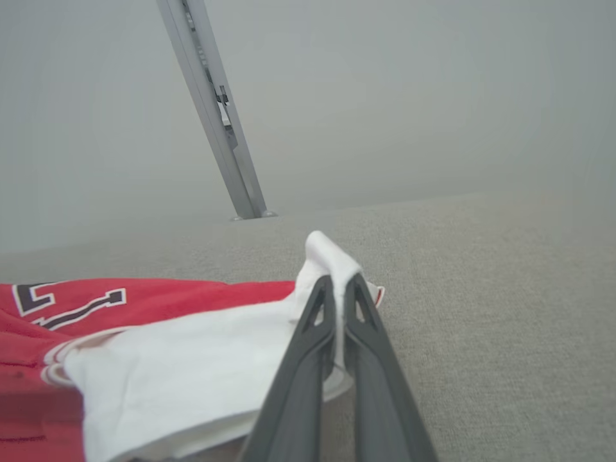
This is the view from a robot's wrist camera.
Operator: Please estimate how far the spot at pixel [424, 310] lies from the spot at pixel [574, 129].
1: 853 millimeters 2: 1272 millimeters 3: 573 millimeters 4: 1896 millimeters
Robot: 3
Operator: The spot at pixel [574, 129] vs the spot at pixel [520, 311], which is nearer the lens?
1: the spot at pixel [520, 311] 2: the spot at pixel [574, 129]
Robot: 1
Operator: How far away does the spot at pixel [424, 310] sit from the point where this was shot?
1: 219 millimeters 2: 120 millimeters
Robot: 1
Operator: Can you tell how much farther the camera is from the spot at pixel [262, 135] than from the spot at pixel [508, 351]?
1: 267 millimeters 2: 149 millimeters 3: 865 millimeters 4: 481 millimeters
Robot: 4
Operator: How far from the spot at pixel [508, 351] is the spot at pixel [520, 311]?
1: 61 millimeters 2: 93 millimeters 3: 40 millimeters 4: 26 millimeters
Robot: 3
Operator: Calculate the distance from the spot at pixel [465, 177] to the spot at pixel [448, 422].
1: 577 millimeters 2: 929 millimeters
Robot: 1
Operator: What's the camera depth reading for the spot at pixel [465, 177]?
1: 630 millimeters 2: 1330 millimeters
Robot: 1
